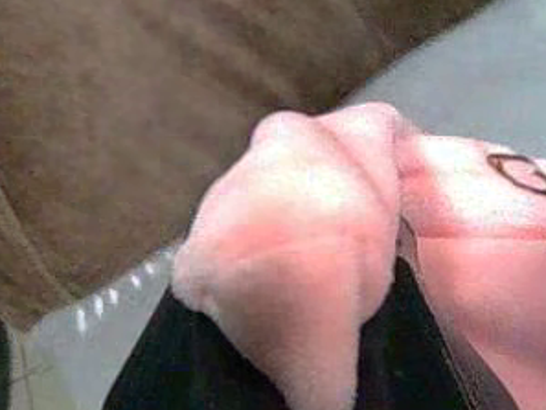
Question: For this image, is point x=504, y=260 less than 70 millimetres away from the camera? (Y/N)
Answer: N

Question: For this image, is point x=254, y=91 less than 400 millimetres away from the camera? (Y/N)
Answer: N

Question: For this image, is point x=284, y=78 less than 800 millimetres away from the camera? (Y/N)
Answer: Y

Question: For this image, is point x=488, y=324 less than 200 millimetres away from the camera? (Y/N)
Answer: Y

